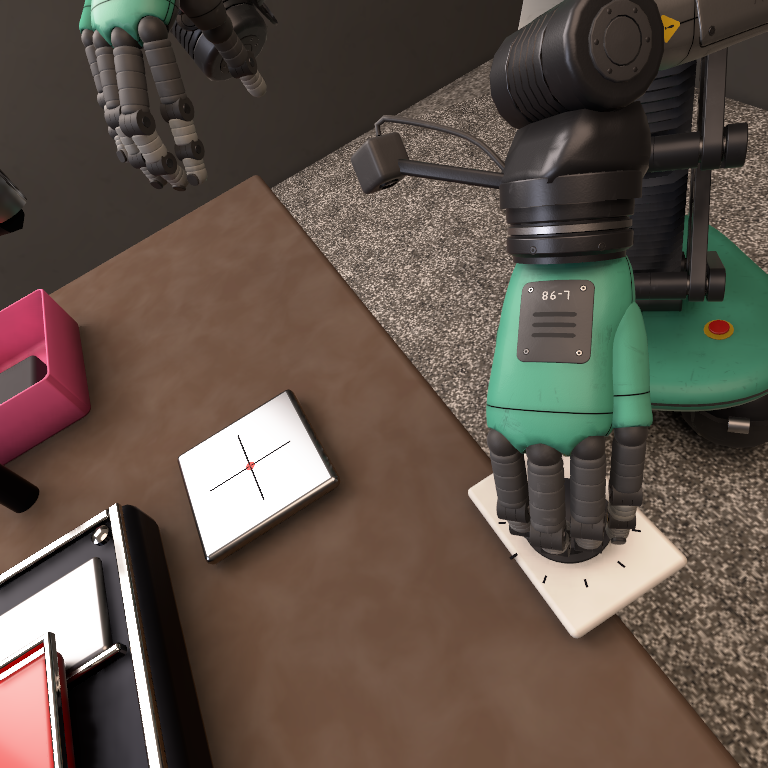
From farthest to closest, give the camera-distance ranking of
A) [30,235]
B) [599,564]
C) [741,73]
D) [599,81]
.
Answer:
[30,235]
[741,73]
[599,564]
[599,81]

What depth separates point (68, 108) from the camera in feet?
6.530

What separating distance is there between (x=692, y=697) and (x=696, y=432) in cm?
47.3

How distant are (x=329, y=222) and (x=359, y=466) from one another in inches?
70.46

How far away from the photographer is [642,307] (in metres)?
1.119

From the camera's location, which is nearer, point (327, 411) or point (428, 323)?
point (327, 411)

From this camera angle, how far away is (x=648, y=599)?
1062 millimetres

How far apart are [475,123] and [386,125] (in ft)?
1.367

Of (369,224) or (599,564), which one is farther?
(369,224)

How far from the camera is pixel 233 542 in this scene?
19.10 inches

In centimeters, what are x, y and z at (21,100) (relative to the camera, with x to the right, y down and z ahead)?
(-118.7, -92.8, 192.1)

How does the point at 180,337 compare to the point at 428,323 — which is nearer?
the point at 180,337

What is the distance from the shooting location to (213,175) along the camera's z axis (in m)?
2.334

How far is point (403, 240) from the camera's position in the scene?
1954 mm

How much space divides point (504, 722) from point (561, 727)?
3.4 cm

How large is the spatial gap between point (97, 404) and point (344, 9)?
6.769ft

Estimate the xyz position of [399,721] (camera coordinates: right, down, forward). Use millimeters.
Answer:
(10, 219, 381)

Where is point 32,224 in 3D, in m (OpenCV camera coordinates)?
(-1.291, -0.586, 2.156)

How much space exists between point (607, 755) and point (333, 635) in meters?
0.192

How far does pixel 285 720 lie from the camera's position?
0.404m

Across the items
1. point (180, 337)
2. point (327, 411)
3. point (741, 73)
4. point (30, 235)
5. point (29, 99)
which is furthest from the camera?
point (30, 235)

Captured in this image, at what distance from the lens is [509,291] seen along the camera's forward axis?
299 mm

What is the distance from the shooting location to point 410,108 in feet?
8.238
